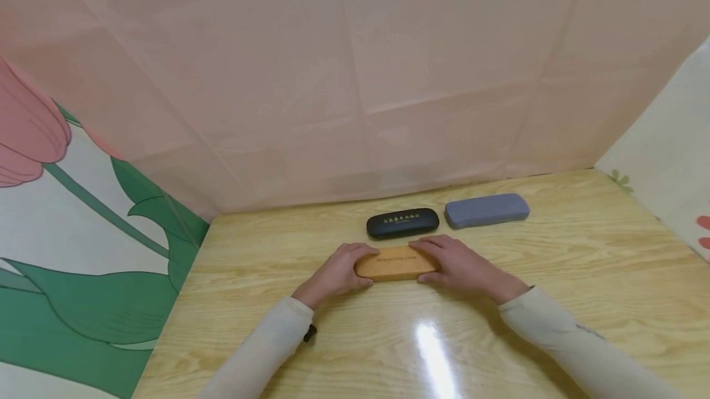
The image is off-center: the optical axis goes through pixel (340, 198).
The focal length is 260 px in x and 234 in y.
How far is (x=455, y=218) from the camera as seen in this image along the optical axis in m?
0.560

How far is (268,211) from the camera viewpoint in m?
0.743

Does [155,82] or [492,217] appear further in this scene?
[492,217]

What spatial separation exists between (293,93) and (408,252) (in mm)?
392

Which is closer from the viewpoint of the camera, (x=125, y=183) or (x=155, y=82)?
(x=155, y=82)

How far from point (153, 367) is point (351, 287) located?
16.08 inches

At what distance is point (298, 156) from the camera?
0.562m

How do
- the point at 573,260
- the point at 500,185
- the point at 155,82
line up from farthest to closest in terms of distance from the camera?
1. the point at 500,185
2. the point at 573,260
3. the point at 155,82

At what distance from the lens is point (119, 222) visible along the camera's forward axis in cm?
49.3

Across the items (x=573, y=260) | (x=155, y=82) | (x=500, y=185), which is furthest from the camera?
(x=500, y=185)

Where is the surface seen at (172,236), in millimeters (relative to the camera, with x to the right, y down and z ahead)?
(-387, 97, 605)

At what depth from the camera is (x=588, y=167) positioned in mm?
638

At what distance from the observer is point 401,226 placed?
0.572 metres

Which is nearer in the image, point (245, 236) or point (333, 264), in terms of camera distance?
point (333, 264)

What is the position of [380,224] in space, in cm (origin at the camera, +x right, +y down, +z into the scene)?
(8.9, 6.4, 59.0)

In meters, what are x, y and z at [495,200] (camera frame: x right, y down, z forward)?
(0.333, 0.004, 0.568)

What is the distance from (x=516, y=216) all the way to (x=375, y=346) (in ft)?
1.305

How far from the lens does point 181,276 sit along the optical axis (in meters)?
0.612

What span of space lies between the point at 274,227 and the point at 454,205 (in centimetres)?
44.4

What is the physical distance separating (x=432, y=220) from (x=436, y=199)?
9.9 cm

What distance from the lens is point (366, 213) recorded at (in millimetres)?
658

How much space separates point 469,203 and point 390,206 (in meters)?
0.180

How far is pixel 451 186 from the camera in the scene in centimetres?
68.4
